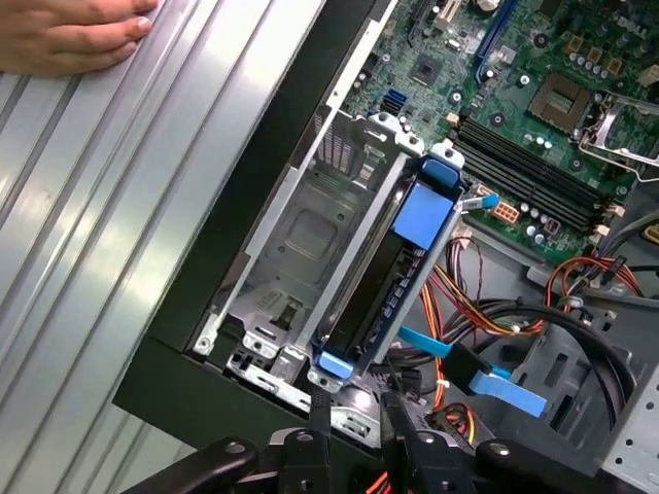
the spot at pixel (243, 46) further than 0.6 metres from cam no
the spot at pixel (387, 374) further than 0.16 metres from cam yes
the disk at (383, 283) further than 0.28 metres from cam no
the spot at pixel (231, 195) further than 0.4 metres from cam no
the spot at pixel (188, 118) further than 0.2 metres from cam yes
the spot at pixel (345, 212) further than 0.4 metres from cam no
